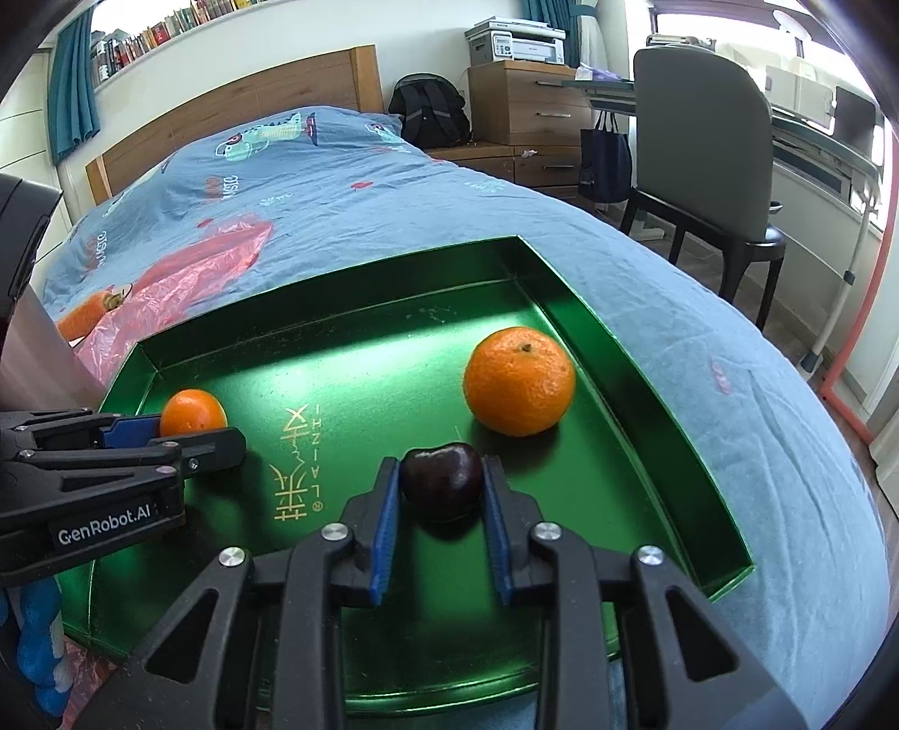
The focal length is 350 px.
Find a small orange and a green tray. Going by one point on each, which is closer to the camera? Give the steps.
Small orange: pixel (520, 373), depth ≈ 12.1 cm
Green tray: pixel (338, 371), depth ≈ 18.4 cm
Depths: 12.1 < 18.4
Closer to the camera: small orange
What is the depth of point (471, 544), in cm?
11.2
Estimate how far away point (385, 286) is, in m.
0.216
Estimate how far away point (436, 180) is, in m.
0.499
